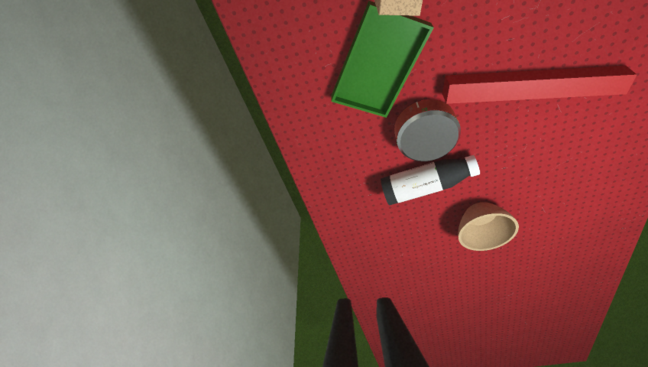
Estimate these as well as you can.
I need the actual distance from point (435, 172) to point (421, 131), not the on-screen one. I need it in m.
0.082
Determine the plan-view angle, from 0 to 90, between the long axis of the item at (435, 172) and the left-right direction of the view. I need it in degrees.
23
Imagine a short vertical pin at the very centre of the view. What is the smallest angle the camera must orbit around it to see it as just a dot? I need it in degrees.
43
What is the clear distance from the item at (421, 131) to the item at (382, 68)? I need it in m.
0.018
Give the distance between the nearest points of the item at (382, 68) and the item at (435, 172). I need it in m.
0.104
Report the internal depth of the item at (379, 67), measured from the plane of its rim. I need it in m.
0.011
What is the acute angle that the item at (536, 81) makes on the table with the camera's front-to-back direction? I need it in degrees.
87
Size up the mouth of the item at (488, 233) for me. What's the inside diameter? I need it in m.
0.087
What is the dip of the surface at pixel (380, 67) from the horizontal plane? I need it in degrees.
0
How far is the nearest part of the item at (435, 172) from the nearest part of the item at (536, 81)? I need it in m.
0.094
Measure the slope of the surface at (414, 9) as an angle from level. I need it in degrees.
0
